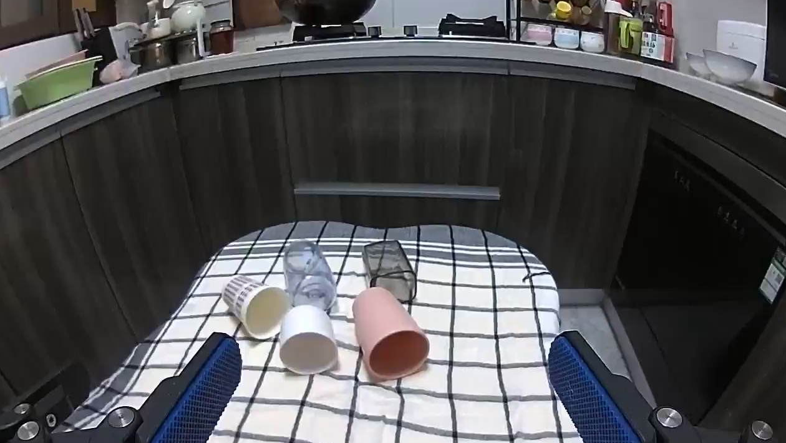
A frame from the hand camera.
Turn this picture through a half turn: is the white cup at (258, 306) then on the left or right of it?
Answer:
Right.
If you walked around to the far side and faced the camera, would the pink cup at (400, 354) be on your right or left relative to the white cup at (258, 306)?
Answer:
Left.
